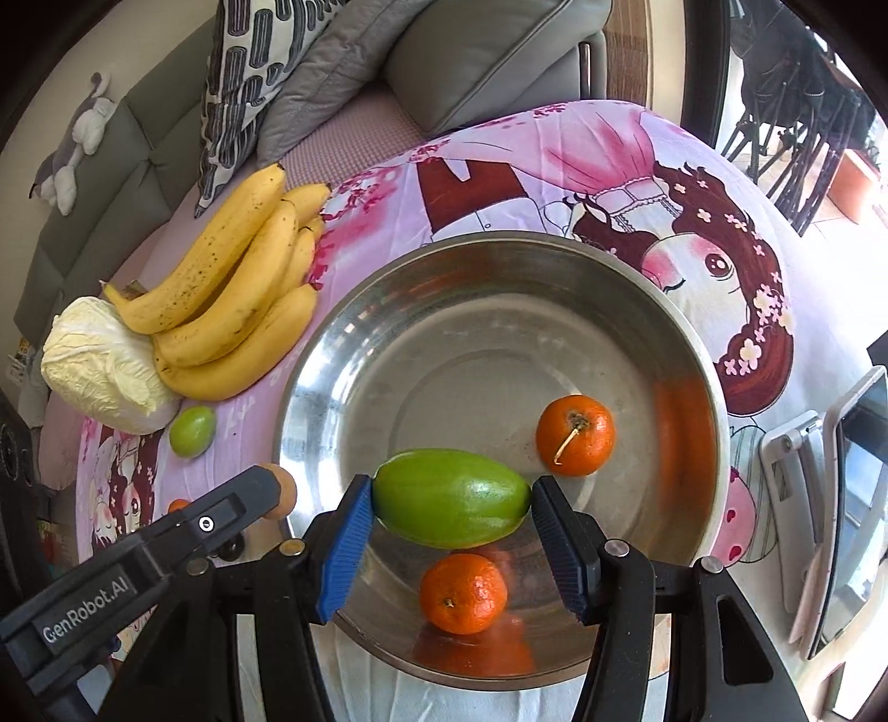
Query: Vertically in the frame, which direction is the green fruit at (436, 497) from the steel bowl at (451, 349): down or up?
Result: Down
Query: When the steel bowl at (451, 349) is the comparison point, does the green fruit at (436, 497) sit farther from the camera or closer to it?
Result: Closer
